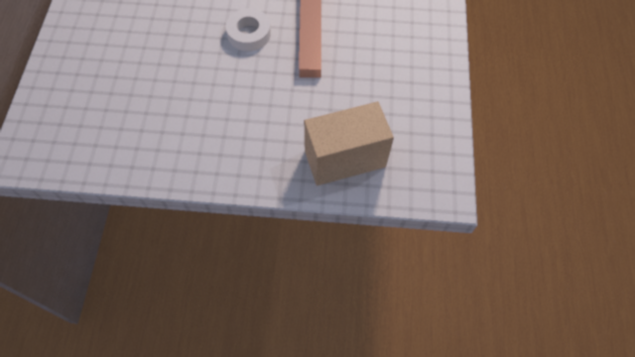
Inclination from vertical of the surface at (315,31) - 90°
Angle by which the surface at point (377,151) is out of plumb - 0°
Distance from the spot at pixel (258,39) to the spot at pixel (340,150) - 0.240 m
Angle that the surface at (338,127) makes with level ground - 0°
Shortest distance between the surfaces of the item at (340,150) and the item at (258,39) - 0.177 m
